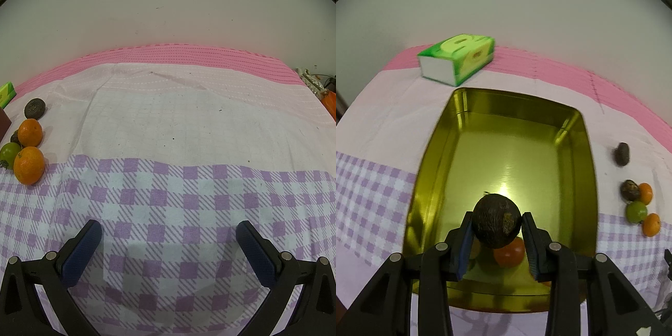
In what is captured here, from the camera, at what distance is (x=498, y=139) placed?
0.208 m

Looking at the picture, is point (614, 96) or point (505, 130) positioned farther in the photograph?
point (614, 96)

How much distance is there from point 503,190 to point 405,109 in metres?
0.206

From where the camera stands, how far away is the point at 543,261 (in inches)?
2.66

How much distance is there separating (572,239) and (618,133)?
0.233 m

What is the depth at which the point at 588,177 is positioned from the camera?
6.40 inches

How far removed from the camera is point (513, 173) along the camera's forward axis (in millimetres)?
191

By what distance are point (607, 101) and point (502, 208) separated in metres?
0.362

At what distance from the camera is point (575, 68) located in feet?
1.109

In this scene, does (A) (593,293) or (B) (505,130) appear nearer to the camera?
(A) (593,293)

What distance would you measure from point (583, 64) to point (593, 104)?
166mm

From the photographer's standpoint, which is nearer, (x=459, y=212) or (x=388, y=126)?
(x=459, y=212)

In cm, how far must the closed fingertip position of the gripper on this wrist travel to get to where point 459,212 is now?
5.7

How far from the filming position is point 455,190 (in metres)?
0.174

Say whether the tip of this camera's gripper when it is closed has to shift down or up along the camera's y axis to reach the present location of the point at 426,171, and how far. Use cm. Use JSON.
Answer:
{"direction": "up", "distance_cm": 3.8}

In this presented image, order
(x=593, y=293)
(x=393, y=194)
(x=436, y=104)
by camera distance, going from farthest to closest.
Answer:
1. (x=436, y=104)
2. (x=393, y=194)
3. (x=593, y=293)

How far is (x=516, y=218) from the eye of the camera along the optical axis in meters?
0.105

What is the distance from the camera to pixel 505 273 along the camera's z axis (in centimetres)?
14.3

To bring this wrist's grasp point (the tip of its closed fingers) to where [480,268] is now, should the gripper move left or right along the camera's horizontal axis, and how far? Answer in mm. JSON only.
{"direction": "left", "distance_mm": 20}

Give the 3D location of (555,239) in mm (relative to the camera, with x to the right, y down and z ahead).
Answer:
(60, 81, 164)

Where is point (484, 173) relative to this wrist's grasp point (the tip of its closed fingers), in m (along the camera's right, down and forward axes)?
(-0.018, -0.034, 0.058)

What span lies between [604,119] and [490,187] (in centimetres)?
26.1

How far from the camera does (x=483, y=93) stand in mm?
189

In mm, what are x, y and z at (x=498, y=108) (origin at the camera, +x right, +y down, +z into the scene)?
(-8, -82, 213)

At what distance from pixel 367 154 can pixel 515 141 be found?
8.96 inches

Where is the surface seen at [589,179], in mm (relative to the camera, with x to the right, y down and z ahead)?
(95, 11, 159)

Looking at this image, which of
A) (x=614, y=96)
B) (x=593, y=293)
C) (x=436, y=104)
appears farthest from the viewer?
(x=614, y=96)
